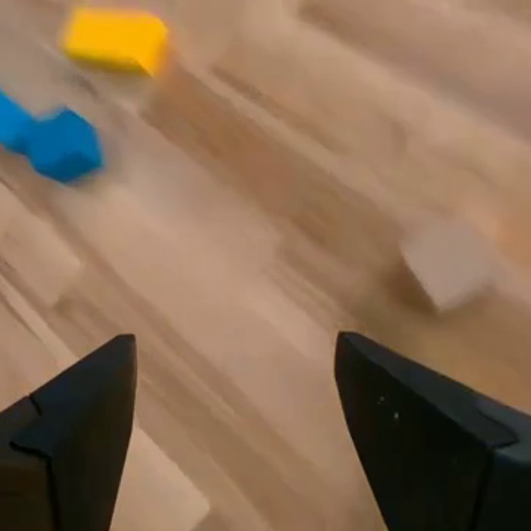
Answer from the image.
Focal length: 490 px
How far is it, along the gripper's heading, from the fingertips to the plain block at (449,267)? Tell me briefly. 3.9 inches along the approach axis.
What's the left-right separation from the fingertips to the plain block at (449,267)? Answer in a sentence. My estimate is 3.9 inches to the right.
